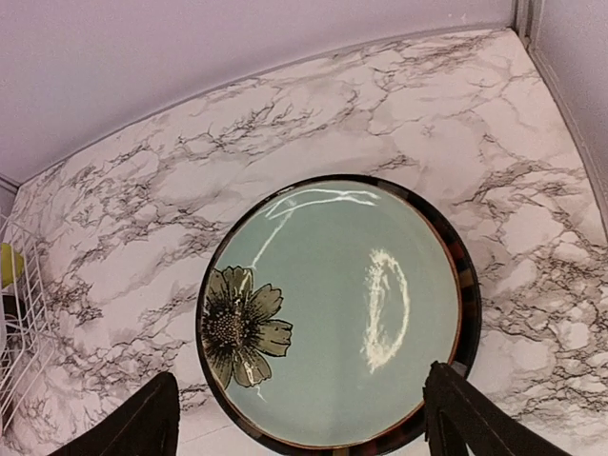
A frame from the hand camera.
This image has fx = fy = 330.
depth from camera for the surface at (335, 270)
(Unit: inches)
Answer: roughly 10.0 inches
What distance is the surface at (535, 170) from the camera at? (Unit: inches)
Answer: roughly 9.6 inches
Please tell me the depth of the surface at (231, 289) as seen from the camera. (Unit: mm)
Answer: roughly 267 millimeters
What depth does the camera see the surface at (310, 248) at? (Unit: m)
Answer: roughly 0.267 meters
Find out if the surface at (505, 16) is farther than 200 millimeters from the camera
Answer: yes
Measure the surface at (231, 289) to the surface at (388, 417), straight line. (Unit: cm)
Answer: roughly 15.9 centimeters
